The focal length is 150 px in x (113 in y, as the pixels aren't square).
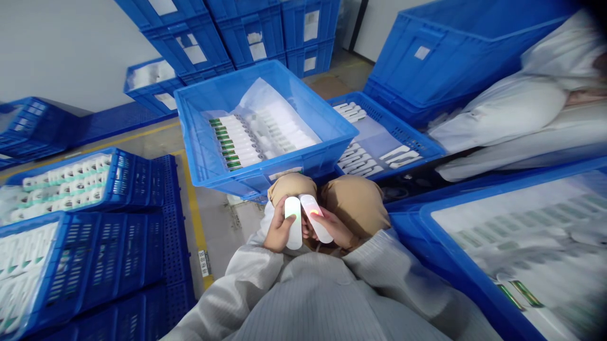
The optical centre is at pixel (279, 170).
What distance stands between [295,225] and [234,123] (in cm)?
58.0

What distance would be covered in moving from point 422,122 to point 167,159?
5.901ft

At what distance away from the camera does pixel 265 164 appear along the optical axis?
0.331 m

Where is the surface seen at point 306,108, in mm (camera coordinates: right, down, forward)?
(93, -287, 515)

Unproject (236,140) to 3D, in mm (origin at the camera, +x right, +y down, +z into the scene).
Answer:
(-177, -163, 600)

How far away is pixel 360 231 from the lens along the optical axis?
0.330 m

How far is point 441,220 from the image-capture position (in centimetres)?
38.2

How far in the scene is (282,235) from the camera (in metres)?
0.298

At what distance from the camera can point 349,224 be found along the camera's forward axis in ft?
1.134

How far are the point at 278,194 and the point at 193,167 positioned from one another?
23.5 centimetres

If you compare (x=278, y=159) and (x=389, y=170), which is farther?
(x=389, y=170)

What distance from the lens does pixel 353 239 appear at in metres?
0.297

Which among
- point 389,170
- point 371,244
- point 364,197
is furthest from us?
point 389,170

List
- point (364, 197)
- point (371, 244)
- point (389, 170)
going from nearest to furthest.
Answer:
point (371, 244) → point (364, 197) → point (389, 170)

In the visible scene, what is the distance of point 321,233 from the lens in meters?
0.322

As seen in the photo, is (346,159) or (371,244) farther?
(346,159)

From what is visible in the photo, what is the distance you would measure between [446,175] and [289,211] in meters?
0.764

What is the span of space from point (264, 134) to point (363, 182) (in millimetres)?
457

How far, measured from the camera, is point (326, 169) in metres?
0.580

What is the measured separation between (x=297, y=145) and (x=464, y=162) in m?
0.769

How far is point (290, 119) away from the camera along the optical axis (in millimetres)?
618

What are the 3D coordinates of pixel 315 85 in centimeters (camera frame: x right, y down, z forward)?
(31.6, -100.8, 131.8)

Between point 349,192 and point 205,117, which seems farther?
point 205,117
